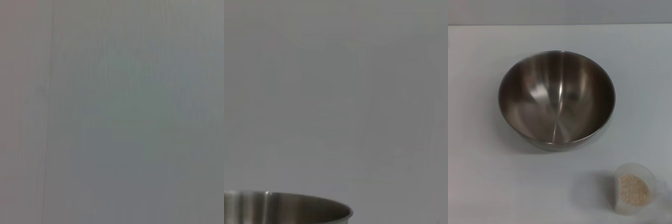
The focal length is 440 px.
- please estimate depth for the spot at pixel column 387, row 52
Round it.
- 0.68 metres.
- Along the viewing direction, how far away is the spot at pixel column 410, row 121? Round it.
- 0.67 metres.
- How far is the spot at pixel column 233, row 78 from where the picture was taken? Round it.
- 0.77 metres.
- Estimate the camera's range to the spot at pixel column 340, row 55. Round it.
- 0.71 metres.
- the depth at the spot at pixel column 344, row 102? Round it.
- 0.71 metres.
